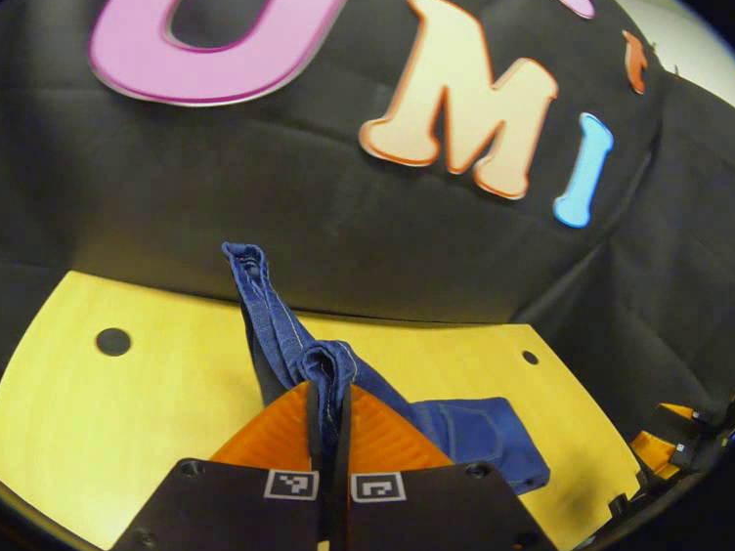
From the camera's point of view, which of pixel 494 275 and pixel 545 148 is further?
pixel 494 275

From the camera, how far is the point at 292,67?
0.257m

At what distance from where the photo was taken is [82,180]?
0.248 m

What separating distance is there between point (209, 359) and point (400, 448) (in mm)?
387

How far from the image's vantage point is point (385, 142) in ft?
1.178

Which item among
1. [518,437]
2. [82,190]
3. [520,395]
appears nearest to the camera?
[82,190]

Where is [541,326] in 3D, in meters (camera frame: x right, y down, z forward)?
(0.591, 0.202, 0.928)

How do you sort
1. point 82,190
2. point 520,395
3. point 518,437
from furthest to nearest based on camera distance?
1. point 520,395
2. point 518,437
3. point 82,190

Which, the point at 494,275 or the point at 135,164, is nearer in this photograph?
the point at 135,164

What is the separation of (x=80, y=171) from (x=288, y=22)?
31.7cm

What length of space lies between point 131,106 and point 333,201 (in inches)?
11.53

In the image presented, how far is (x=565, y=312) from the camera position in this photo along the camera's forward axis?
91.5 cm

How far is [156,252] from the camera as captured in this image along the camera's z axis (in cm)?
36.2

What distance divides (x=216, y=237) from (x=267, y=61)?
0.862 ft

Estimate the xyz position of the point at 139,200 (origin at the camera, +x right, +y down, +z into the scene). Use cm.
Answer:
(-28.2, -10.3, 30.2)

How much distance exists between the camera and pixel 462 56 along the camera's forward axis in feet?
0.979

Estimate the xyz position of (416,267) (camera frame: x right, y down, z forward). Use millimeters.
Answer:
(86, -16, 536)

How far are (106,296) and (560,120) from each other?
2.736 ft

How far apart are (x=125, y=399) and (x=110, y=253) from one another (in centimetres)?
23.3

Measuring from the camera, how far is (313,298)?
1.691ft

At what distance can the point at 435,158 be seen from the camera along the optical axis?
398 millimetres

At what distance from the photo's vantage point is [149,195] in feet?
0.995
